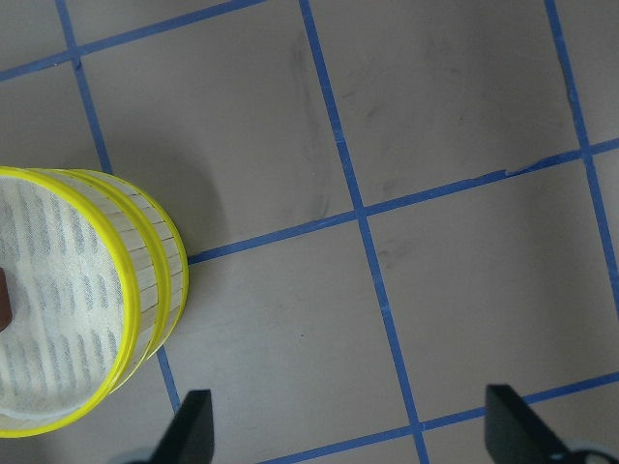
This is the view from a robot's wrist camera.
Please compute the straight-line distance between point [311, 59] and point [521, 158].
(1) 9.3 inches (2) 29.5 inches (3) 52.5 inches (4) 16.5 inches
(1) 9.3 inches
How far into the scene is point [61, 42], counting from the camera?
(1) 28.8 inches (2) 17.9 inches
(2) 17.9 inches
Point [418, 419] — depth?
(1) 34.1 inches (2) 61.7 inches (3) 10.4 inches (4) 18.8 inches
(4) 18.8 inches
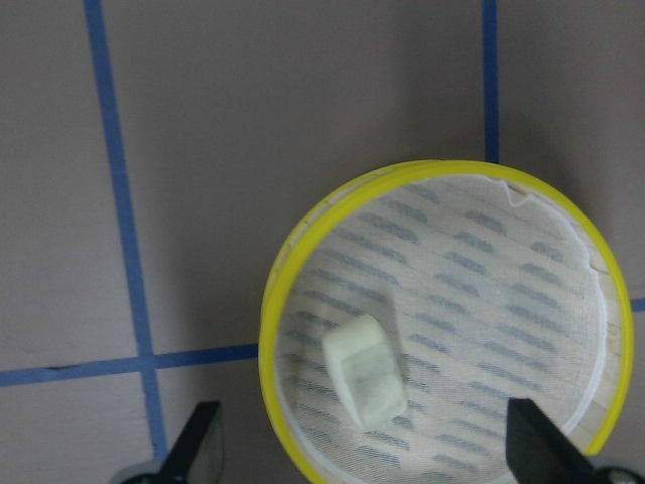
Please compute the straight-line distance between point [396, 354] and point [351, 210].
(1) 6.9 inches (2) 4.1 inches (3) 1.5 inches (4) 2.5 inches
(2) 4.1 inches
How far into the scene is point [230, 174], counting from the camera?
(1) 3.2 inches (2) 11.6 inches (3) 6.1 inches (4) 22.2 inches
(2) 11.6 inches
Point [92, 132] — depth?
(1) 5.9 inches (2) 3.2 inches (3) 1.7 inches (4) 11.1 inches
(4) 11.1 inches
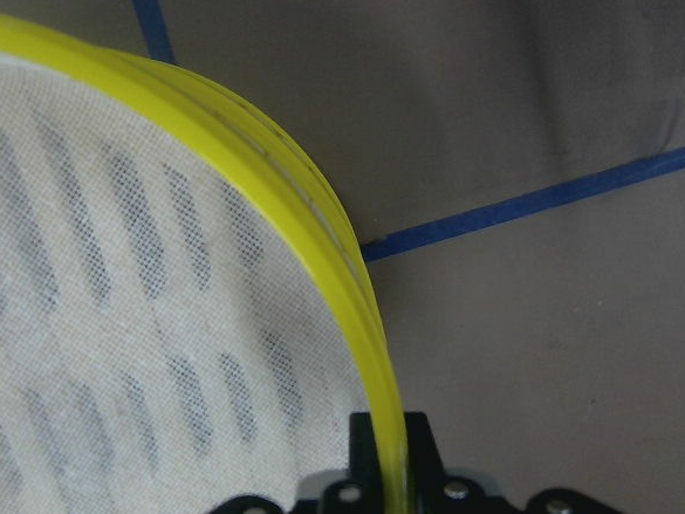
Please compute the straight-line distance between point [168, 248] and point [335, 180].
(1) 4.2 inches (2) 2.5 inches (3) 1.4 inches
(1) 4.2 inches
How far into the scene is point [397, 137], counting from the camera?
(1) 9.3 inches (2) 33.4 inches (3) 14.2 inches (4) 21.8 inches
(1) 9.3 inches
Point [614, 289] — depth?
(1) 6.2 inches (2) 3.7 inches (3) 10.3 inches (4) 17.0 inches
(3) 10.3 inches
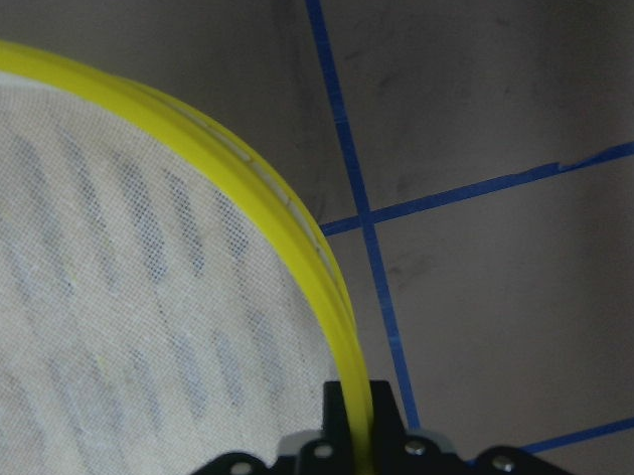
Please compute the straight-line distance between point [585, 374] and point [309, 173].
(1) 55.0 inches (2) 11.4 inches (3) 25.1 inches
(2) 11.4 inches
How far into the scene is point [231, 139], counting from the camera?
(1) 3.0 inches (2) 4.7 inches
(2) 4.7 inches
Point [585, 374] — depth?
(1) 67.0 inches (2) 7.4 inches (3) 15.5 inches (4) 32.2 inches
(3) 15.5 inches
